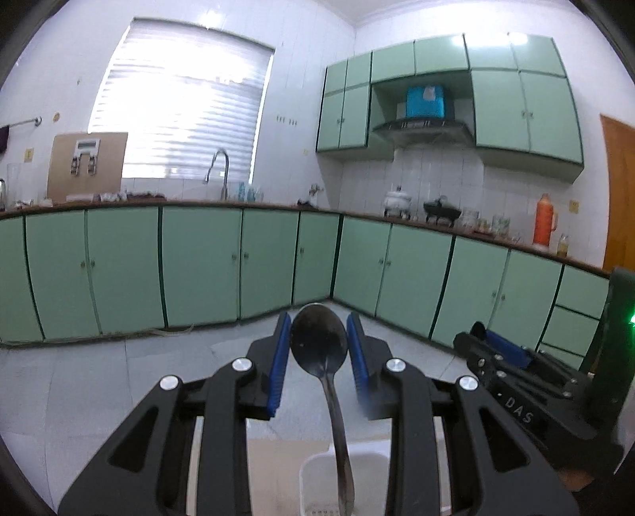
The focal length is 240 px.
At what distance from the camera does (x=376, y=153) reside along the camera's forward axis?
2049 mm

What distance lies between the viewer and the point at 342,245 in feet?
6.55

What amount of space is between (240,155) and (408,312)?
1.77 meters

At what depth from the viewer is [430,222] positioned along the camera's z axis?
5.485 ft

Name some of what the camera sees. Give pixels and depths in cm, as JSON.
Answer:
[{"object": "metal spoon", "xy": [320, 343], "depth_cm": 11.3}, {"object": "white utensil holder", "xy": [318, 468], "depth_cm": 12.9}]

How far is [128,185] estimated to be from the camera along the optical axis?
1261 mm

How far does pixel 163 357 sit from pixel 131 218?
730mm

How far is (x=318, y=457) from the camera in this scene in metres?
0.14

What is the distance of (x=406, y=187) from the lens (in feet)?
6.87

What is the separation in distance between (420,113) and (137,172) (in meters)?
2.19

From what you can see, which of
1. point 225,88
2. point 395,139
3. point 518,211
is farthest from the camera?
point 395,139

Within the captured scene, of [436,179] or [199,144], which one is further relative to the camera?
[436,179]

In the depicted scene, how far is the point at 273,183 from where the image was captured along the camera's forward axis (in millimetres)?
2081

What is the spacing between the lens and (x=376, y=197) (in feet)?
7.72

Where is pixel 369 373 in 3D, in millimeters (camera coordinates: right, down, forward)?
(18, 40, 79)

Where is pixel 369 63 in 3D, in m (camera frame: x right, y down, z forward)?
(0.464, -1.823, 1.674)

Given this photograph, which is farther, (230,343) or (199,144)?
(199,144)

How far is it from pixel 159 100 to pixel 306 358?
2.01 meters
